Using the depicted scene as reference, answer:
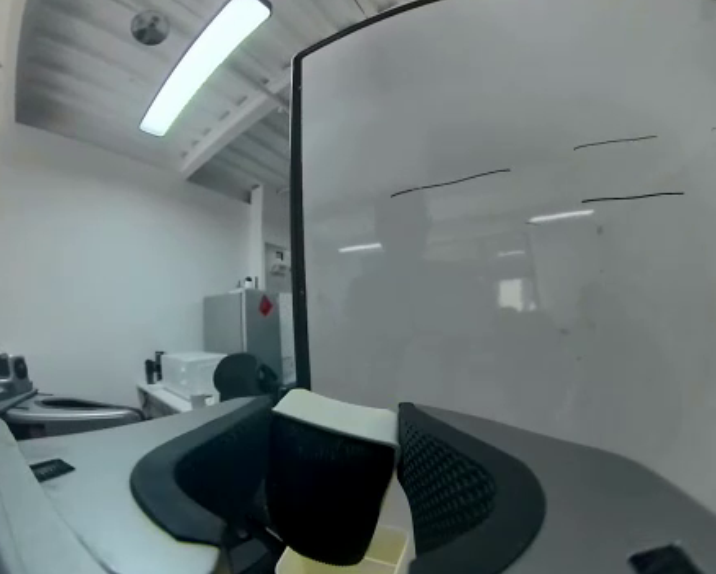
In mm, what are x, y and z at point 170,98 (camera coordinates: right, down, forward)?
(-1140, -1163, 1043)

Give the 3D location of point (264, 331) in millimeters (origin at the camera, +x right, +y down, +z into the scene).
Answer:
(-888, 426, 2233)

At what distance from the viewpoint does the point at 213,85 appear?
143.9cm

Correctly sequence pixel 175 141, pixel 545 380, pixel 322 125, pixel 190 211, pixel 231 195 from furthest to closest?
pixel 231 195 > pixel 190 211 > pixel 175 141 > pixel 322 125 > pixel 545 380

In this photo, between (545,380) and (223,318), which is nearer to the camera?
(545,380)

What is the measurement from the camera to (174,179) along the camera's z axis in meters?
2.141

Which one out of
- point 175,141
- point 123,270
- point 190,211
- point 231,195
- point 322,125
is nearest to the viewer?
point 322,125

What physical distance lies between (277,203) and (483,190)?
3404 mm

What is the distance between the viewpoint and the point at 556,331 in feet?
0.648

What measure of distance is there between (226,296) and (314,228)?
86.69 inches

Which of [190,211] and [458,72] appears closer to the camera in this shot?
[458,72]

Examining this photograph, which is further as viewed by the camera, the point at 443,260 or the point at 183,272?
the point at 183,272

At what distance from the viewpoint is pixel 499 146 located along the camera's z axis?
0.229 m

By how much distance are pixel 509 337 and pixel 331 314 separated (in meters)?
0.190

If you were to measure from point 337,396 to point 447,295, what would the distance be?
0.168 meters

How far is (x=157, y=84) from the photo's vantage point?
1234 mm

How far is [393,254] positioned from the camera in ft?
0.877

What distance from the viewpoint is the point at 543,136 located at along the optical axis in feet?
0.687

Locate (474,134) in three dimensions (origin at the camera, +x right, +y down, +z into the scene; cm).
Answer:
(13.5, -16.9, 24.0)

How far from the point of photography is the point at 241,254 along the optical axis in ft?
9.346

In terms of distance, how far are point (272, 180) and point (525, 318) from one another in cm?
340.2

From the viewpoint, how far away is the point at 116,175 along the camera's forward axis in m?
1.605

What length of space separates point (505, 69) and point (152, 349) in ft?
9.018
